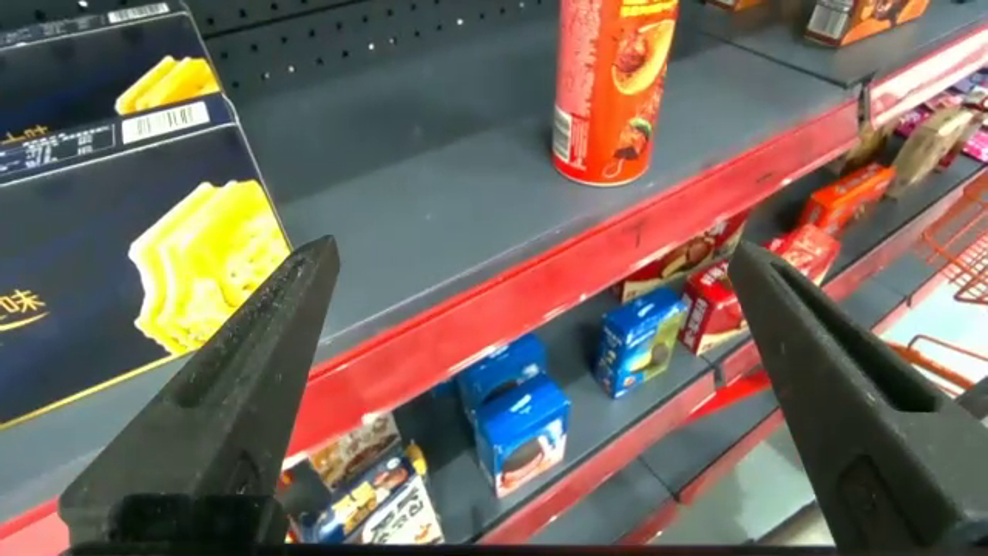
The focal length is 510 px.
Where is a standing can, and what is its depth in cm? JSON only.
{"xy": [613, 85], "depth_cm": 28.4}
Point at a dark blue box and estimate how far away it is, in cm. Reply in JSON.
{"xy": [107, 246], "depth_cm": 18.9}
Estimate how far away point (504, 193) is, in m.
0.324
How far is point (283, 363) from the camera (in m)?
0.094
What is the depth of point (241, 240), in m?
0.214
